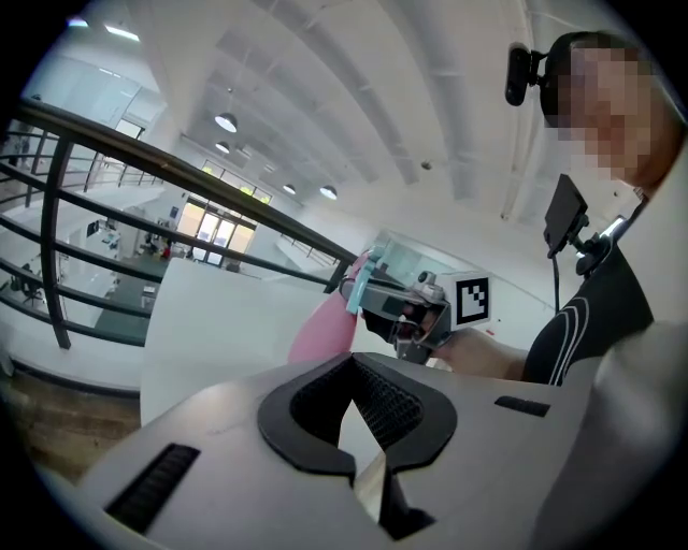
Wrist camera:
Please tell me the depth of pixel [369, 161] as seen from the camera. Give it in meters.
It's roughly 4.307 m from the lens.
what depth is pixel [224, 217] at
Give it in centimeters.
That's 588.0 cm.
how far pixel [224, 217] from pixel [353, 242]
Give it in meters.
Best guess: 5.756 m.
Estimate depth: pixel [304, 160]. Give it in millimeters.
I'd estimate 5216 mm.
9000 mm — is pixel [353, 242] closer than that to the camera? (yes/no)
Yes
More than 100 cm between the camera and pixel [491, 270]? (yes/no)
Yes
